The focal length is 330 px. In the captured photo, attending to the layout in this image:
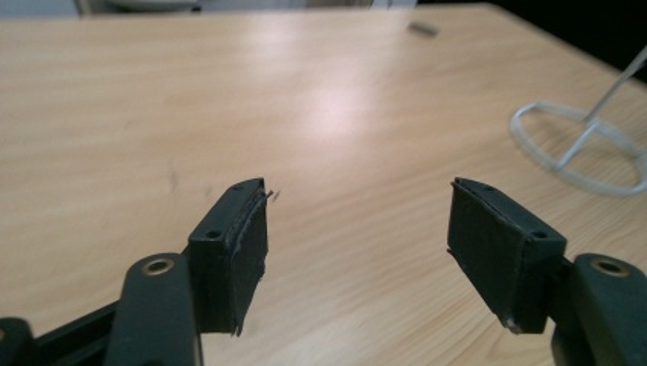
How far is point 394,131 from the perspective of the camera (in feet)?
1.033

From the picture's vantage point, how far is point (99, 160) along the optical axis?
0.235 metres

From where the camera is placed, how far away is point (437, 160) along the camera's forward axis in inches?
11.62

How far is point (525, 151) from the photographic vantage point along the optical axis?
327mm

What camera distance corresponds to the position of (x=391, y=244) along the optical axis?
22.5 cm

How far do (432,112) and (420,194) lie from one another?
0.127 m

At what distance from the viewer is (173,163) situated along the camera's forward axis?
24.4cm

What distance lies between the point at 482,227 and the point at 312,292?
0.131 meters

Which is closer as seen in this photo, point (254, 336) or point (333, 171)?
point (254, 336)

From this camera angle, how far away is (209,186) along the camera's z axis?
23.4 centimetres

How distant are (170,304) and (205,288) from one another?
0.048 feet

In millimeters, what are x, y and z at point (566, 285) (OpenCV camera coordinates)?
(49, 21, 66)

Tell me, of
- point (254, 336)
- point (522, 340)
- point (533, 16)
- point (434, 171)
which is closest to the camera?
point (254, 336)

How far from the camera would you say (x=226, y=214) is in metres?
0.079

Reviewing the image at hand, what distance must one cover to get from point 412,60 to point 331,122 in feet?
0.630

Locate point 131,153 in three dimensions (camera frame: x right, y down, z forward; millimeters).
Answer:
(-143, -22, 245)

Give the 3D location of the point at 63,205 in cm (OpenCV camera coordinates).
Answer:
(-16.3, 1.4, 20.6)

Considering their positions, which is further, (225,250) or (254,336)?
(254,336)

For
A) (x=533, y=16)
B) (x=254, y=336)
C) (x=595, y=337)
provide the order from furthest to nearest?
(x=533, y=16)
(x=254, y=336)
(x=595, y=337)

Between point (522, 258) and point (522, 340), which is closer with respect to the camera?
point (522, 258)

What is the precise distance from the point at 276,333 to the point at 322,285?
0.038m

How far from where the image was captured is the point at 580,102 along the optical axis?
1.386 feet

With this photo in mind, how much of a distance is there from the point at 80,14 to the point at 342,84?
1.172m
